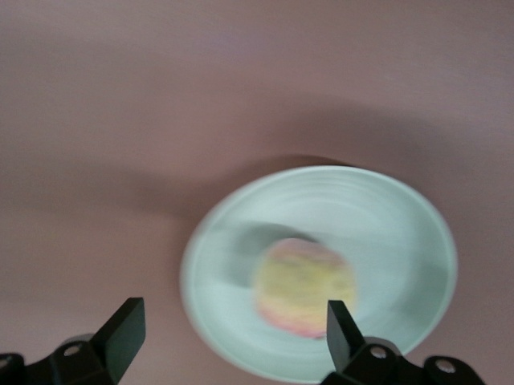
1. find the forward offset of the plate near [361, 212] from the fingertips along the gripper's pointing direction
Around 10.0 centimetres to go.
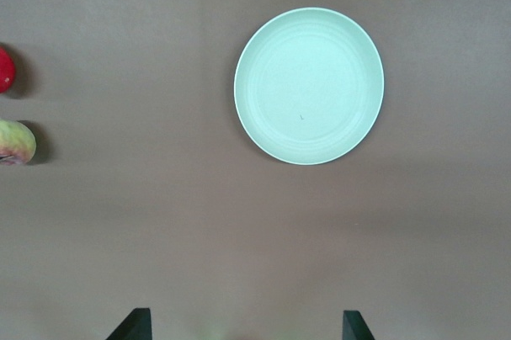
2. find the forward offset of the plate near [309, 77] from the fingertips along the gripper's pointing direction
Around 36.1 centimetres to go.
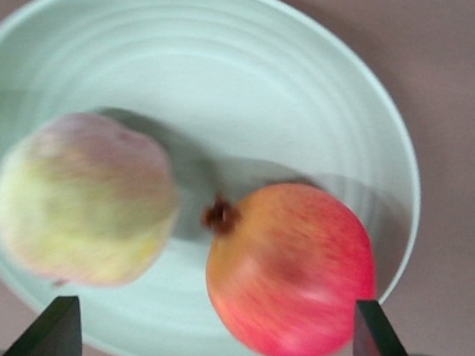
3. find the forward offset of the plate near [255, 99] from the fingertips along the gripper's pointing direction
Around 6.3 centimetres to go.
